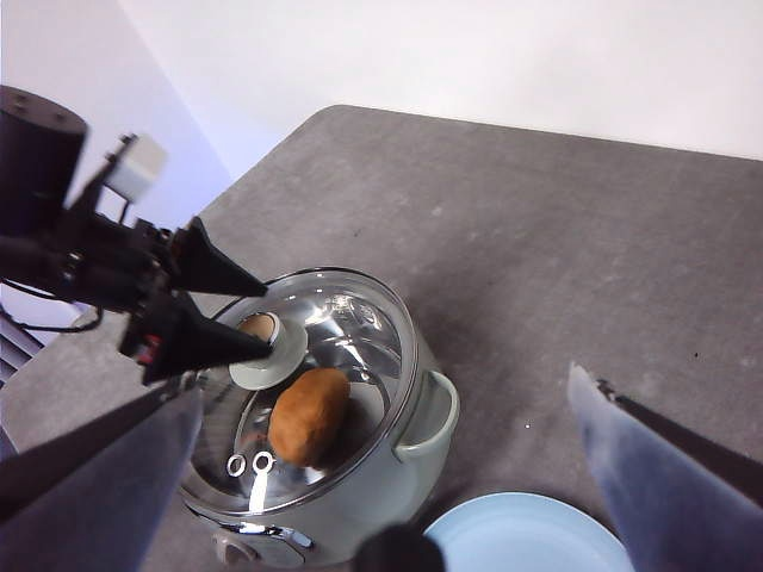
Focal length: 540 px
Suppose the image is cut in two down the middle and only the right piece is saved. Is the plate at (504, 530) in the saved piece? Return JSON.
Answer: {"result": "yes"}
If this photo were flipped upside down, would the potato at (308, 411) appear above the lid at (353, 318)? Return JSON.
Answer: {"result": "yes"}
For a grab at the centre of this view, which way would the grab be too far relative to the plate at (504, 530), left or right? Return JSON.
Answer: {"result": "left"}
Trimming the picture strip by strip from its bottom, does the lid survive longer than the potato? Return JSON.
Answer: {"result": "yes"}
